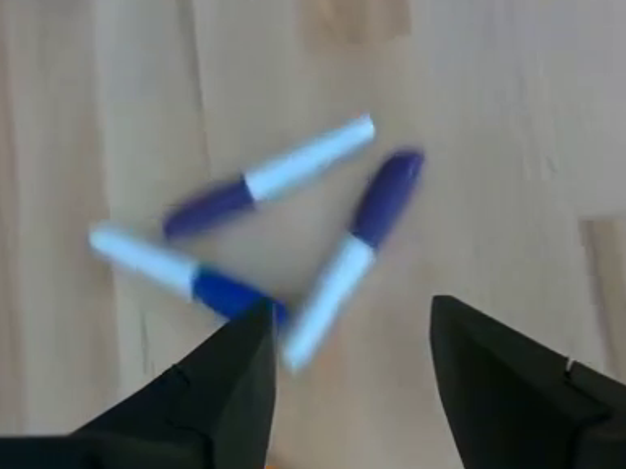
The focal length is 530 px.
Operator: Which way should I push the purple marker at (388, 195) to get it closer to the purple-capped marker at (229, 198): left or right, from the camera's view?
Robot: Left.
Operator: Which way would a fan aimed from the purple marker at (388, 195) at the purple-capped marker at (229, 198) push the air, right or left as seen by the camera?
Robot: Left.
